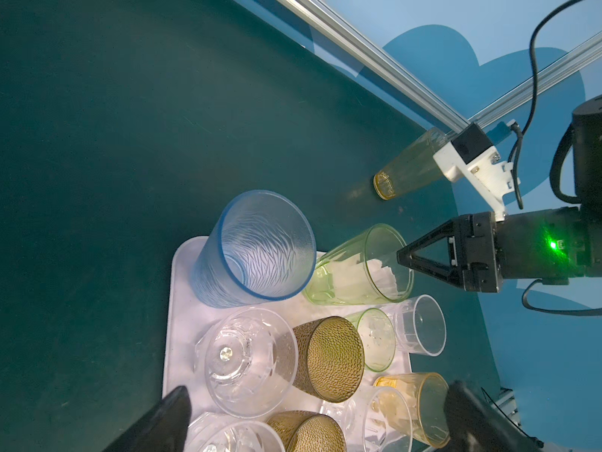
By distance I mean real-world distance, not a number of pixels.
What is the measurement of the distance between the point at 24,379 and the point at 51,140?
19.4 cm

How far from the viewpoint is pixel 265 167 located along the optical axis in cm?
38.9

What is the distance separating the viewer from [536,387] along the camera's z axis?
0.559 metres

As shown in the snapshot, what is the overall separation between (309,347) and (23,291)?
23.9cm

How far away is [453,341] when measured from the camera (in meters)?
0.527

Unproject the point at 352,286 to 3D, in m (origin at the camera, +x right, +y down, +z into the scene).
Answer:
(0.059, 0.066, 0.281)

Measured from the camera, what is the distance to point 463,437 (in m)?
0.072

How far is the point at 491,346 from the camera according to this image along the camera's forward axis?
25.31 inches

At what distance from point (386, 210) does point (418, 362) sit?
0.934 ft

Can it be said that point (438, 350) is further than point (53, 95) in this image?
Yes

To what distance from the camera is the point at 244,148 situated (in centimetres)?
37.9

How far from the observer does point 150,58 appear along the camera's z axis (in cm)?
34.3

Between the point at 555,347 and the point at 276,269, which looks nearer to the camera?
the point at 276,269

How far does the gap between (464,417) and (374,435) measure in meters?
0.330

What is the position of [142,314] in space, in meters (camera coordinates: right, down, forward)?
(-0.153, 0.081, 0.251)

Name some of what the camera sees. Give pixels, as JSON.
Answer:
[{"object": "tall orange glass", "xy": [406, 168]}, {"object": "tall pale blue glass", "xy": [259, 251]}]

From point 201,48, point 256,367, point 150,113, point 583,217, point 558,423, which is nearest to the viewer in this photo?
point 583,217

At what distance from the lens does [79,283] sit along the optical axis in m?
0.235
